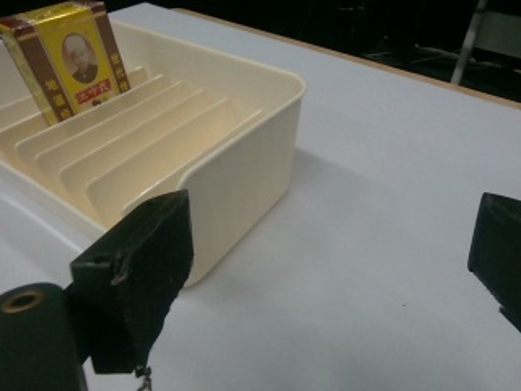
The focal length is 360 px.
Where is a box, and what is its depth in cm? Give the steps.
Location: (57, 36)
Edges: (22, 72), (111, 32)
Apparent span = √((111 - 22)² + (72 - 32)²) = 98 px
Real span ≈ 6.1 cm
Depth = focal length × real span / apparent span = 360 × 6.1 / 98 = 22.4 cm
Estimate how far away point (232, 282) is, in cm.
22.6
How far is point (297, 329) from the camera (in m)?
0.20
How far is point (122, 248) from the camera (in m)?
0.07
